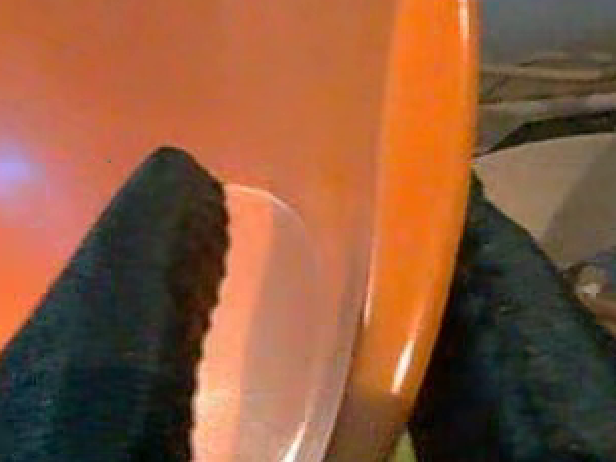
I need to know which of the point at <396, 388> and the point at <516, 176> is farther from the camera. Probably the point at <516, 176>.
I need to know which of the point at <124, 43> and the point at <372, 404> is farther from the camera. Probably the point at <124, 43>.
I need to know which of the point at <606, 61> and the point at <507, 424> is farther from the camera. Probably the point at <606, 61>.
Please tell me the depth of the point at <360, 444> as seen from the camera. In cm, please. That's 7cm.
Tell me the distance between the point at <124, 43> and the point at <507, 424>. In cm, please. Around 16cm, point to point.
